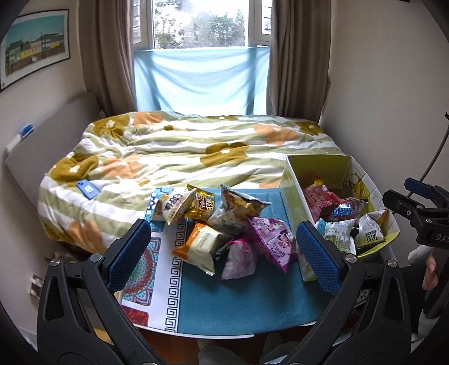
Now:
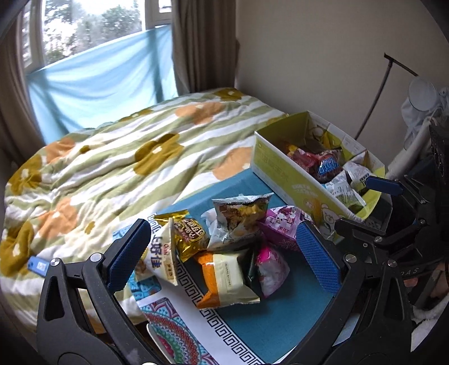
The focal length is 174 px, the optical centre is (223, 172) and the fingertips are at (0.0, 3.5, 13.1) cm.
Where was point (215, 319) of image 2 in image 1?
[177, 270]
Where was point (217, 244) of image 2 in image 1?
[214, 219]
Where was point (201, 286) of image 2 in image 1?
[185, 242]
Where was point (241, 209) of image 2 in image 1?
[237, 199]
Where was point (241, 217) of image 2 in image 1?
[234, 205]
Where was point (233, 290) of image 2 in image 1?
[200, 251]
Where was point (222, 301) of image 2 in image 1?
[189, 257]
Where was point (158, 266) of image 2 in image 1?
[167, 209]
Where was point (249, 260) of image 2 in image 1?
[226, 242]
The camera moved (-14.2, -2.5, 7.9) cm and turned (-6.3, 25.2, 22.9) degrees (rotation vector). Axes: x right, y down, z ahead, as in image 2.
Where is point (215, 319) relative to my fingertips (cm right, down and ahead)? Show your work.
Match in image 1: (177, 270)
Lens distortion: noticeable, but triangulation still works here
Corrected for the turn = (177, 270) rotated by (6.3, -25.2, -22.9) degrees = (135, 288)
Parallax in x = 135 - 215 = -80 px
Pixels from centre = 135 - 223 = -88 px
Depth = (focal length × move right - pixels from centre × move ahead) / parallax = (174 × (-14.2) - (-88) × 7.9) / (-80) = (-2470.8 - (-695.2)) / (-80) = -1775.6 / (-80) = 22.2 cm
Right of the camera ≈ -1.5 cm
Down from the camera ≈ 25.8 cm
Offset = (right, down, depth) - fingertips = (-1.5, 25.8, 22.2) - (0.0, 3.5, 13.1) = (-1.5, 22.3, 9.1) cm
Would closing now pinch that exact spot? no
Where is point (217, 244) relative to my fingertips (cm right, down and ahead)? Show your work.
Match in image 1: (214, 219)
Lens distortion: small
Corrected for the turn = (214, 219) rotated by (6.3, -25.2, -22.9) degrees = (152, 219)
Parallax in x = 152 - 217 = -65 px
Pixels from centre = 152 - 223 = -71 px
Depth = (focal length × move right - pixels from centre × move ahead) / parallax = (174 × (-14.2) - (-71) × 7.9) / (-65) = (-2470.8 - (-560.9)) / (-65) = -1909.9 / (-65) = 29.4 cm
Right of the camera ≈ -1.1 cm
Down from the camera ≈ 13.0 cm
Offset = (right, down, depth) - fingertips = (-1.1, 13.0, 29.4) - (0.0, 3.5, 13.1) = (-1.1, 9.5, 16.3) cm
Would closing now pinch that exact spot? no
